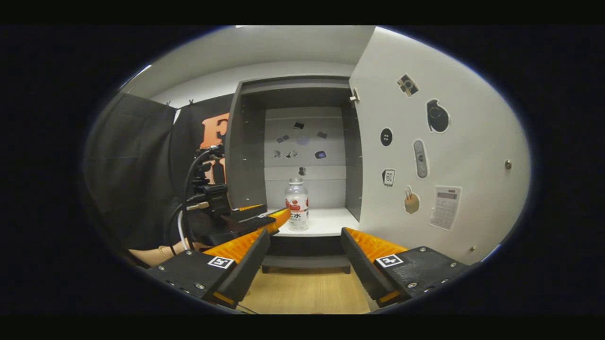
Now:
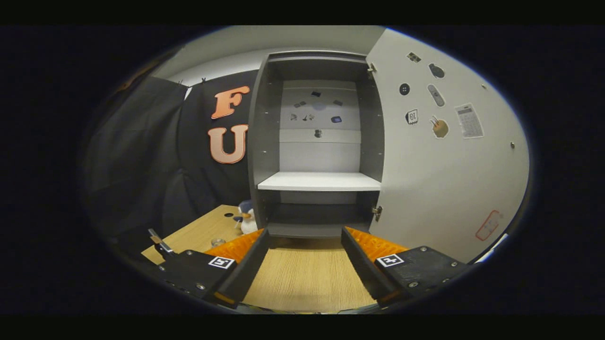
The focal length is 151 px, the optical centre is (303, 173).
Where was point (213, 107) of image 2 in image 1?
[201, 135]
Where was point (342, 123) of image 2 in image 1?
[326, 158]
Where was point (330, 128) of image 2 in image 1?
[314, 164]
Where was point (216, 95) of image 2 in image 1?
[203, 122]
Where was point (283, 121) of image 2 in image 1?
[267, 159]
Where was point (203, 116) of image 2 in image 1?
[192, 144]
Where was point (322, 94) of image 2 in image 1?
[305, 126]
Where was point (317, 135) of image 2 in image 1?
[302, 172]
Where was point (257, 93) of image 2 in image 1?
[233, 142]
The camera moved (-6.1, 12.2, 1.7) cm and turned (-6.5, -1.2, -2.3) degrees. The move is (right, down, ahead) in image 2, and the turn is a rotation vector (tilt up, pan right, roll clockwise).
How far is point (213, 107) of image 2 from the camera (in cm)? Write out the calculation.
In image 1: (201, 135)
Lens distortion: too large to triangulate
Estimated depth ~ 91.8 cm
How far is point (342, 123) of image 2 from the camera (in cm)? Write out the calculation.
In image 1: (326, 158)
Lens distortion: too large to triangulate
Estimated depth ~ 71.7 cm
